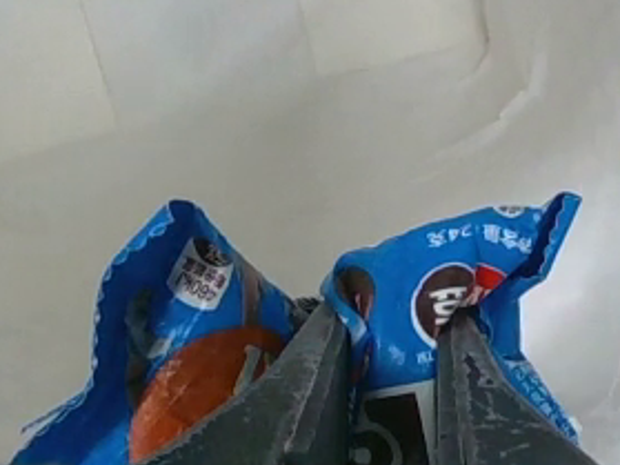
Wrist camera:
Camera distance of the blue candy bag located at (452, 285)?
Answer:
Around 0.145 m.
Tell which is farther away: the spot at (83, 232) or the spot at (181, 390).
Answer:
I think the spot at (83, 232).
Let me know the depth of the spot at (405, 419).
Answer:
Estimated at 0.143 m.
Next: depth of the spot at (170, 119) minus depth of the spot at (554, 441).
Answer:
It's 0.324 m deeper.
